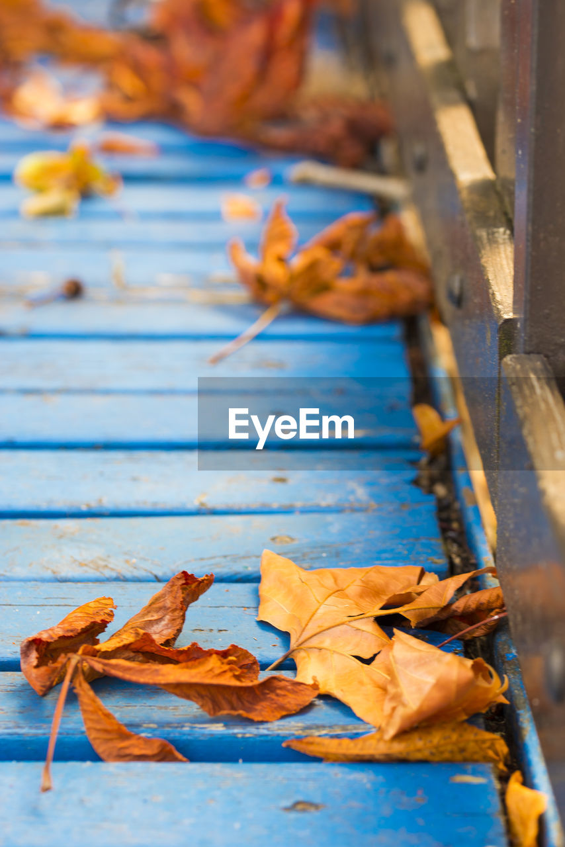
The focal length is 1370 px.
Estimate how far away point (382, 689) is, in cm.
84.0
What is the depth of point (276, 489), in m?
1.091
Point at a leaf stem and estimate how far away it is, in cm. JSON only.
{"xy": [57, 723], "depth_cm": 79.6}
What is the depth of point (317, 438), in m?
1.171
